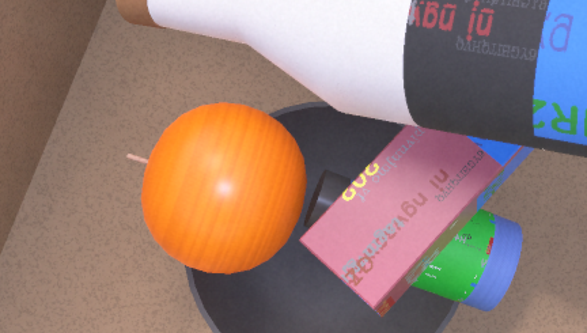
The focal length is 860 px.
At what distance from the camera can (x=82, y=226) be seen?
51.1cm

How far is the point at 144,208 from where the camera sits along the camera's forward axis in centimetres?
41.5

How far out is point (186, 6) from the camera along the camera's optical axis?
0.385 meters

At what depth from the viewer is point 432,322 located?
457mm

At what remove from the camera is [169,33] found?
53.3 cm

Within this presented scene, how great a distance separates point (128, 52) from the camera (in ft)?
1.743

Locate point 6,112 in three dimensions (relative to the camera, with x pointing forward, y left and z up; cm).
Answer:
(45.8, 14.4, 2.7)

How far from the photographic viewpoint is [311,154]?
19.67 inches

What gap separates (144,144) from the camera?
0.519 m
